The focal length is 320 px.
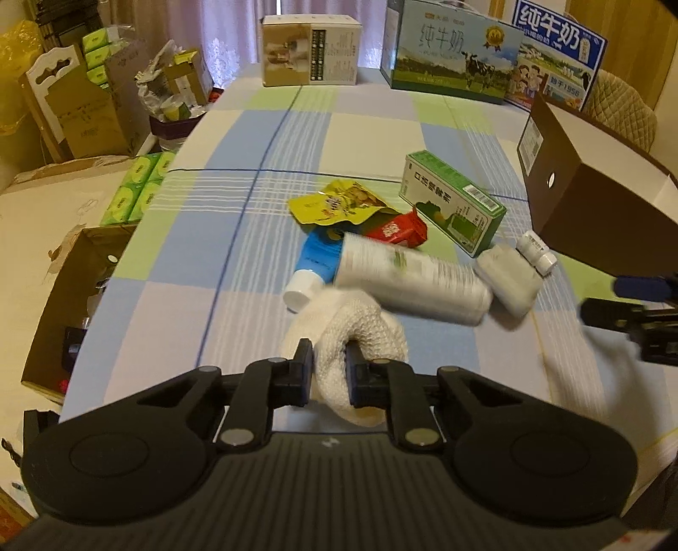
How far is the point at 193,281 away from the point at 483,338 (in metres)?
0.257

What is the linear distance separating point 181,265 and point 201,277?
0.089 feet

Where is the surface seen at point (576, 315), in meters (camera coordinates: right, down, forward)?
(0.259, 0.047, 0.256)

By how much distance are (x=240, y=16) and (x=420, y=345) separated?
1609 mm

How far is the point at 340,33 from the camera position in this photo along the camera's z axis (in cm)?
45.5

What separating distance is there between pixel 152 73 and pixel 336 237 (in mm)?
1008

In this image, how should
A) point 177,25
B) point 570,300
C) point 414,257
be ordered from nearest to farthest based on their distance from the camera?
point 414,257 < point 570,300 < point 177,25

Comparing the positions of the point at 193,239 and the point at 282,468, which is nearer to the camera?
the point at 282,468

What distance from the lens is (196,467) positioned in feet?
0.156

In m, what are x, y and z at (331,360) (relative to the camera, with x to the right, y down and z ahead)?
(0.000, 0.040, 0.135)

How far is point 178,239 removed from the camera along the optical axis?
0.291 metres

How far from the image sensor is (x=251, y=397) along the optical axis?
77mm

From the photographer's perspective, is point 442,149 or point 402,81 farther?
point 402,81

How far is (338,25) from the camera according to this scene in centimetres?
44.3

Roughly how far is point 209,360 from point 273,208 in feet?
0.563

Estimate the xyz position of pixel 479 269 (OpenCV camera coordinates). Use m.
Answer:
(0.120, -0.001, 0.236)

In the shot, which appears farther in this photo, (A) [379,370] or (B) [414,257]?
(B) [414,257]

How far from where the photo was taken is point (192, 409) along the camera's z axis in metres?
0.068

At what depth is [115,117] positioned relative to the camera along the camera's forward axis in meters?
0.773

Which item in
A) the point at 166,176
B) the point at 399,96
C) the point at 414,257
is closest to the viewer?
the point at 414,257

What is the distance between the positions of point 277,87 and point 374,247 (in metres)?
0.463

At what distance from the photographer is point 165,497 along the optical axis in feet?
0.126

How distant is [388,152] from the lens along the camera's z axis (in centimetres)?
40.2
